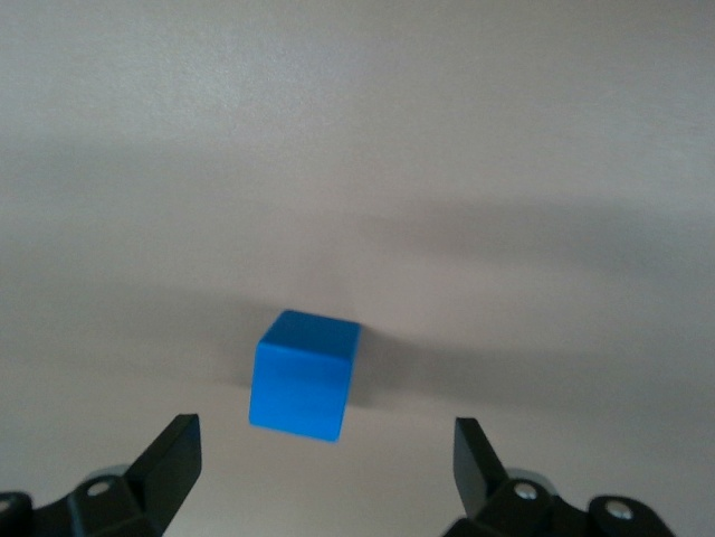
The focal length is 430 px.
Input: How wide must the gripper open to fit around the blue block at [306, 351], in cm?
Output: 4.6 cm
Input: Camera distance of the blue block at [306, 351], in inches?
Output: 8.2 in
